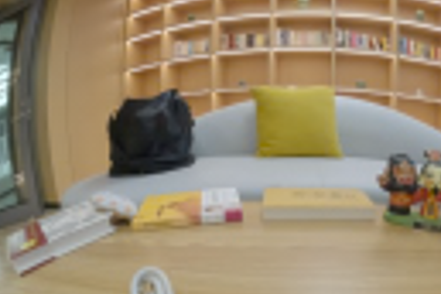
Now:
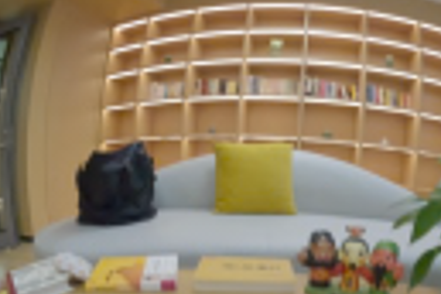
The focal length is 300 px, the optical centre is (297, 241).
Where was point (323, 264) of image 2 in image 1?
[404, 189]
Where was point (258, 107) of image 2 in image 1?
[288, 59]
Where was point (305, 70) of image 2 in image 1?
[336, 22]
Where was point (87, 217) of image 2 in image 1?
[120, 168]
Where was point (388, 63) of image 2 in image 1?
[418, 17]
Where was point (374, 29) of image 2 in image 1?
out of view
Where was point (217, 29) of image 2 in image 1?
out of view
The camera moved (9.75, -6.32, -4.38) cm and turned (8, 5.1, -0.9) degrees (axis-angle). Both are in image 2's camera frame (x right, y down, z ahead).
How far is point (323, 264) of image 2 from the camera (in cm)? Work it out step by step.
Same point in image 1: (404, 189)
Lens distortion: too large to triangulate
Estimated depth ≈ 57.3 cm
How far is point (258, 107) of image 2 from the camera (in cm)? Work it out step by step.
Same point in image 1: (288, 59)
Lens distortion: too large to triangulate
Estimated depth ≈ 268.5 cm
